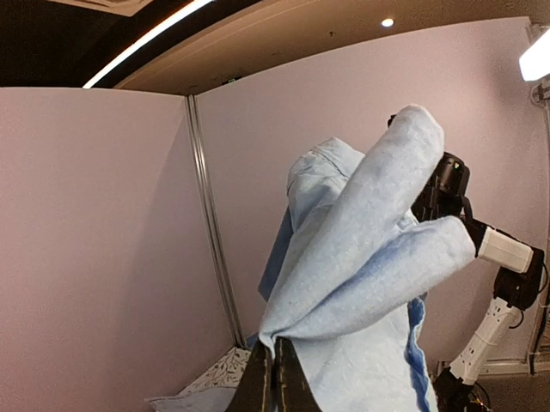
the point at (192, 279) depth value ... 36 inches
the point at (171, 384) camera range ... 30 inches
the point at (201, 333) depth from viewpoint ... 36 inches
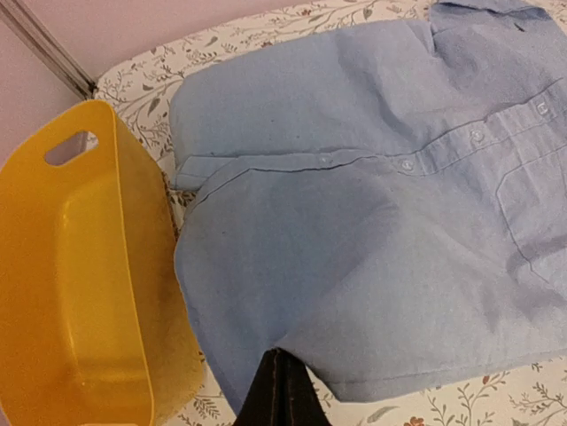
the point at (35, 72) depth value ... 13 inches
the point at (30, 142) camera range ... 10 inches
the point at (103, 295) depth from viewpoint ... 12 inches
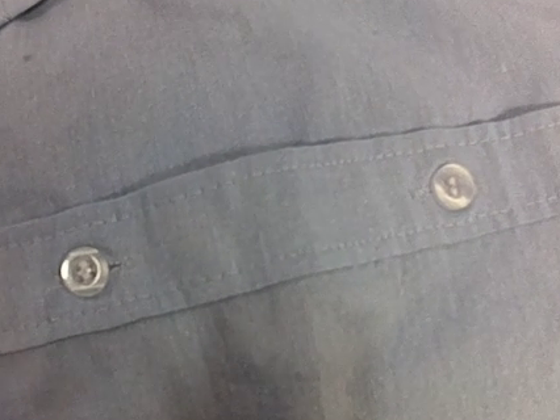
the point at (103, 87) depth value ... 4 inches
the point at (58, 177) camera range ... 4 inches
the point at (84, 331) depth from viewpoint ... 4 inches
